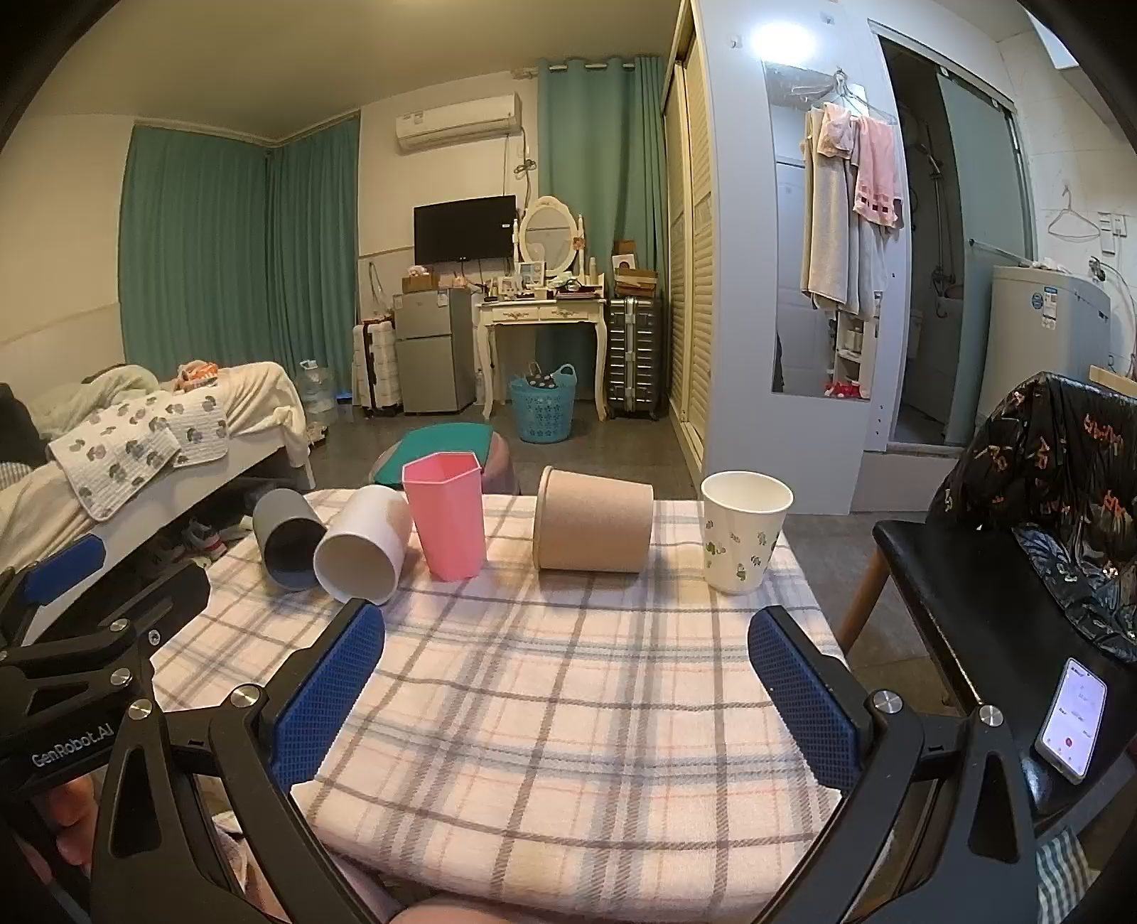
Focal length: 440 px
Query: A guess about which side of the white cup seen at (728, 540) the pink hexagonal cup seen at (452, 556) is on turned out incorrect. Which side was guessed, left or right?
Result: right
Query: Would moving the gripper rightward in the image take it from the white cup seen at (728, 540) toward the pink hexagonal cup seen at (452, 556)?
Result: no
